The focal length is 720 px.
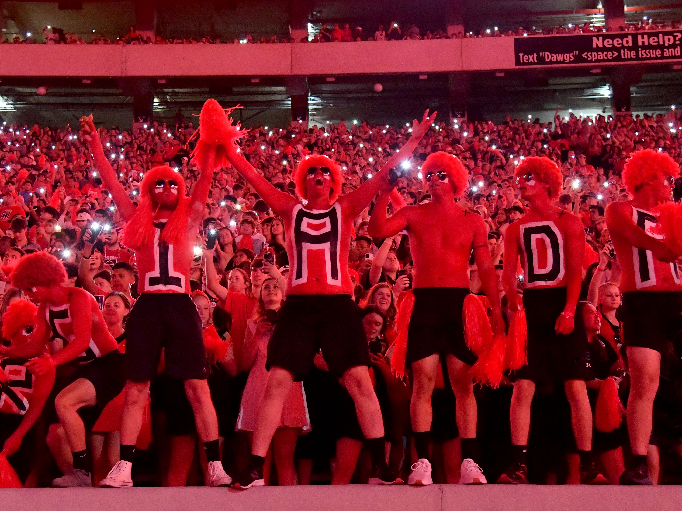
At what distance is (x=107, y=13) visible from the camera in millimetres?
23067

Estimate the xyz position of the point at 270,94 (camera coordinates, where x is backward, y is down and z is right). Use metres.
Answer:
(-22.88, -5.17, -2.26)

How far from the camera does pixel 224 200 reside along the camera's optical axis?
9.61 m

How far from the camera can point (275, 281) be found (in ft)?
16.3

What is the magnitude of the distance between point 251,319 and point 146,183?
4.38 feet

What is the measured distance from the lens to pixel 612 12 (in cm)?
2112

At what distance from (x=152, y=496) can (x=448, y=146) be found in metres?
12.0

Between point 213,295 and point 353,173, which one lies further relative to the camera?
point 353,173

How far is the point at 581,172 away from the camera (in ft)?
39.9

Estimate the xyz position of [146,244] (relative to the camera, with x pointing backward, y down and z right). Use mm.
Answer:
(-3996, -61, -1089)

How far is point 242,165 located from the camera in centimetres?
414

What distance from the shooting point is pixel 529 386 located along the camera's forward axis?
3.91 metres

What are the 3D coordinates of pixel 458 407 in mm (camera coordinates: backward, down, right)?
(-3925, 834, 643)

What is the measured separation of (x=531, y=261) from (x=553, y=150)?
1122 centimetres

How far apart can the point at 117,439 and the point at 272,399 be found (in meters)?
1.43

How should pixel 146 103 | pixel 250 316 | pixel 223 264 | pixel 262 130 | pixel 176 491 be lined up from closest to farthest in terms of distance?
pixel 176 491
pixel 250 316
pixel 223 264
pixel 262 130
pixel 146 103

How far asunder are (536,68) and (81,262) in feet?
54.3

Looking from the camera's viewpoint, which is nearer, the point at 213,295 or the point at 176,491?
the point at 176,491

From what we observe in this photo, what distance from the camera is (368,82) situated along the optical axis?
2186 centimetres

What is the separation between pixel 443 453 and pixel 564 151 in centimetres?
1213

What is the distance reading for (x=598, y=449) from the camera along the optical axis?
14.9 ft

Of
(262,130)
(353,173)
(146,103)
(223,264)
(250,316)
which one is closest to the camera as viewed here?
(250,316)

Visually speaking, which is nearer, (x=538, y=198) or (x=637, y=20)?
(x=538, y=198)
